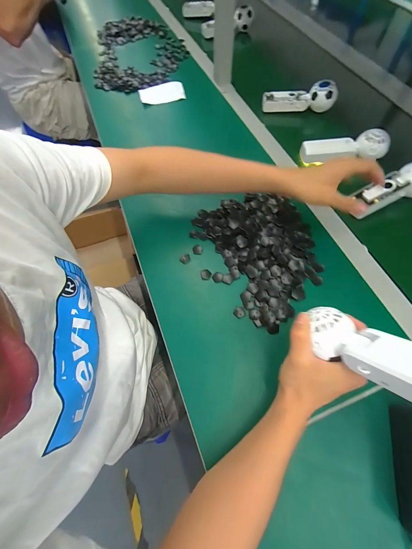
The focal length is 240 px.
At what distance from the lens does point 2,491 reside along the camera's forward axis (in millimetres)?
166

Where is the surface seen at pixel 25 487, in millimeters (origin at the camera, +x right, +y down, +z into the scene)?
(-139, 164, 183)

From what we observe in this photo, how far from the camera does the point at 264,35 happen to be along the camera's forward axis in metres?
0.806

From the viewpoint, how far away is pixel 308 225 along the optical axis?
0.453 m

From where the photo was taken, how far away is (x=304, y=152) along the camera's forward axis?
0.528 metres

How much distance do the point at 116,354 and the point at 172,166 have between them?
0.321 meters

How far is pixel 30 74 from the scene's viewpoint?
95.4 cm

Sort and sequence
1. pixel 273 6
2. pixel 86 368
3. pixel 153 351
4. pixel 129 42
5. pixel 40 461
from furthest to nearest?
pixel 273 6 > pixel 129 42 > pixel 153 351 > pixel 86 368 > pixel 40 461

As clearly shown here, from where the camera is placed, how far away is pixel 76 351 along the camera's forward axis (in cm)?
26.9

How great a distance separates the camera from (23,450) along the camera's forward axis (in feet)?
0.607

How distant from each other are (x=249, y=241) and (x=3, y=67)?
4.046 feet

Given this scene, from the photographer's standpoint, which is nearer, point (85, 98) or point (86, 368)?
point (86, 368)

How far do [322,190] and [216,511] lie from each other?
0.435m

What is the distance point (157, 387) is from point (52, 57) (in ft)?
4.710

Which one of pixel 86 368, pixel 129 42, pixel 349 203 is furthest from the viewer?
pixel 129 42

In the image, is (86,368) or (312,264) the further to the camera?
(312,264)

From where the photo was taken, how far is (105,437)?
0.272 m

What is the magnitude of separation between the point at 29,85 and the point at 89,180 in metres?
1.101

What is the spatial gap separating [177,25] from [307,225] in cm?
90.4

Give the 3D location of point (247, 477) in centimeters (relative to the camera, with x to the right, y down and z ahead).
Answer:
(4.7, 22.8, 26.6)

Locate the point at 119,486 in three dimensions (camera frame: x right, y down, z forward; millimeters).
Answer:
(-303, 744, 833)

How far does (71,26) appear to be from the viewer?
0.877 metres

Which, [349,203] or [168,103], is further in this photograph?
[168,103]
